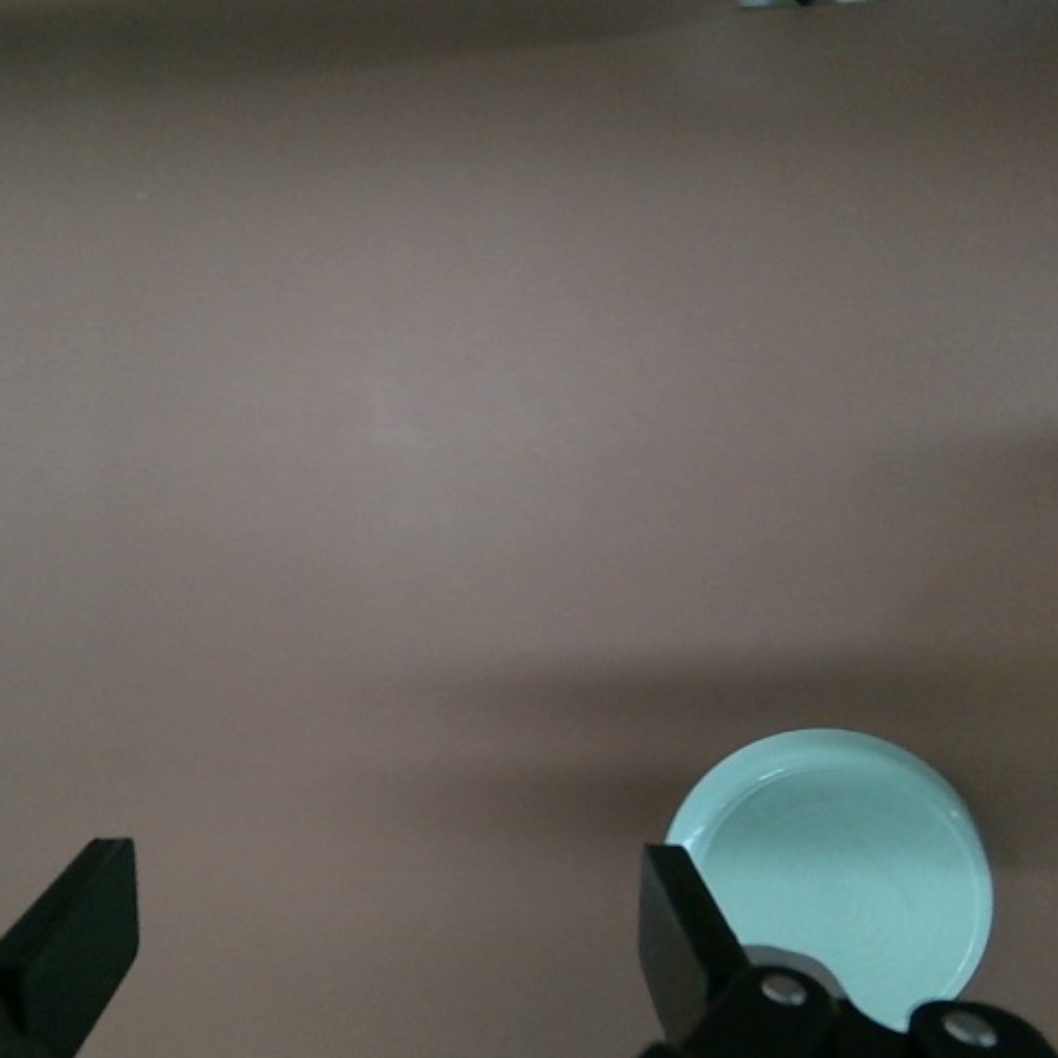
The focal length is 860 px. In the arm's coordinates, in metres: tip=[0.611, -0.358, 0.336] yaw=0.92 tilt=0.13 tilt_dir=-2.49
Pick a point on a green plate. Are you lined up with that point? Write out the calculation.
Green plate: pixel (834, 847)
Going straight down, the gripper lands at: (501, 611)
Gap right in the picture ≈ 0.182 m
Gap up in the picture ≈ -0.125 m
Picture right, in the arm's axes = (cos(yaw), sin(yaw)) = (cos(0.92), sin(0.92)) = (0.606, 0.796)
Picture up, in the arm's axes = (-sin(yaw), cos(yaw)) = (-0.796, 0.606)
Move = gap right × picture right + gap up × picture up = 0.182 × (0.606, 0.796) + (-0.125) × (-0.796, 0.606) = (0.210, 0.069) m
Goal = tip + move = (0.611, -0.358) + (0.210, 0.069) = (0.821, -0.289) m
Distance to move = √(0.210² + 0.069²) = 0.221 m
Lined up (within 0.02 m)? 0.221 ≥ 0.02, so no
